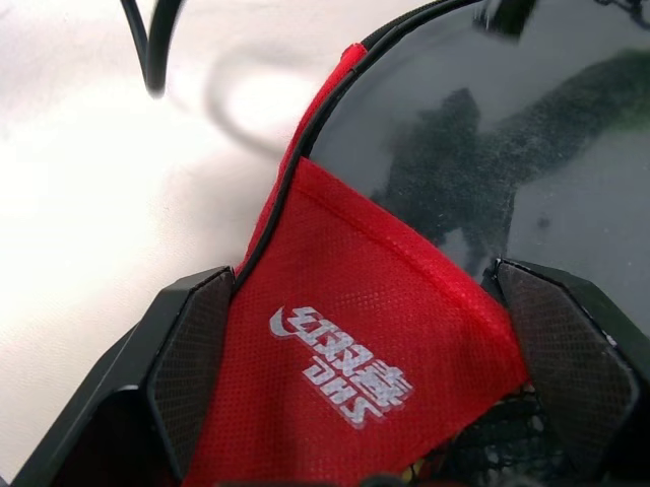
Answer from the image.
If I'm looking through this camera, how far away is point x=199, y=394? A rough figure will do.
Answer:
about 3in
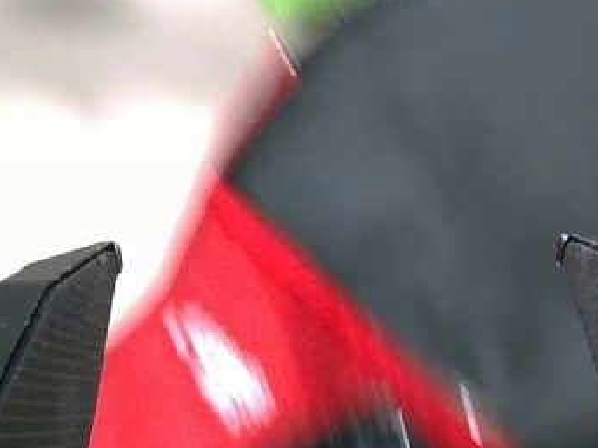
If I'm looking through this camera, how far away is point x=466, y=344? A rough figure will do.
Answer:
about 7in
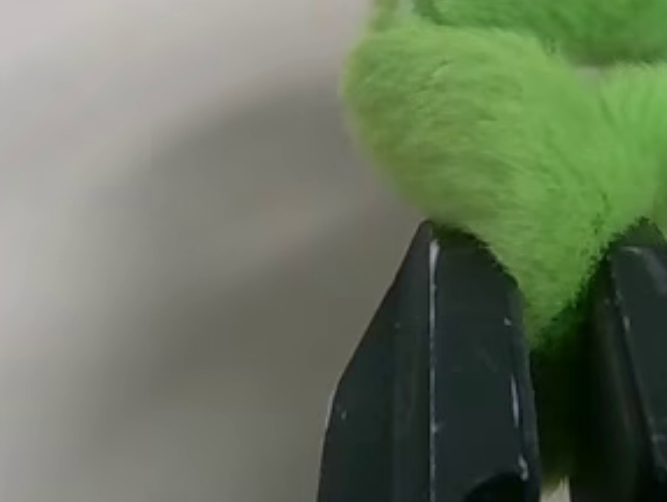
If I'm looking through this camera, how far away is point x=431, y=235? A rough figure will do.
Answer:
about 3in
